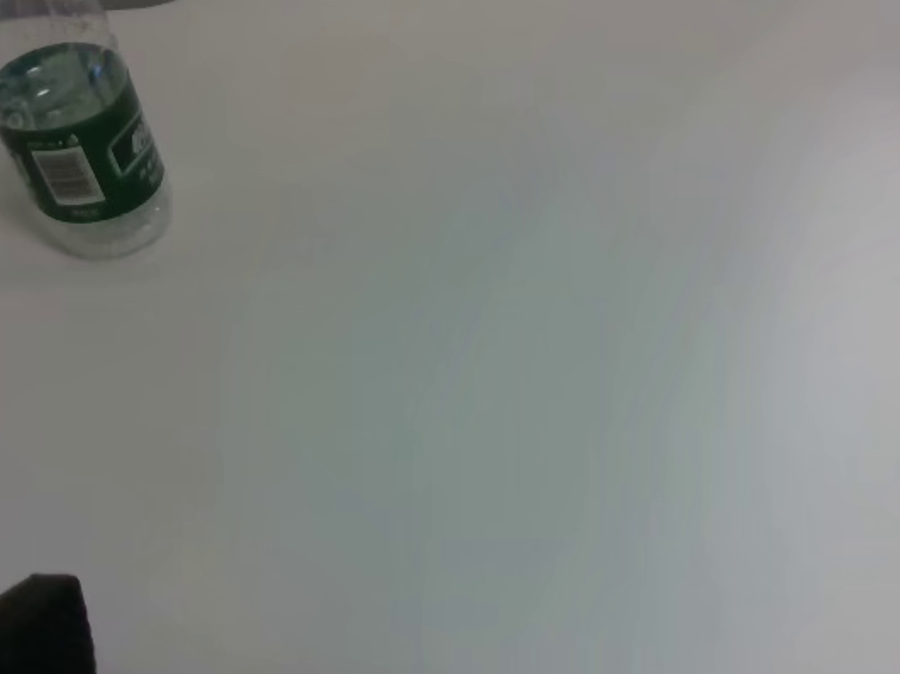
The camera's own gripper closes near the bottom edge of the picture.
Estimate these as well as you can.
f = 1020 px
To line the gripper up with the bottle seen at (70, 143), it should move 16.9 cm to the left and 1.6 cm up.
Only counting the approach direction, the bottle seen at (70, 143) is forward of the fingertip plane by 31.3 cm.
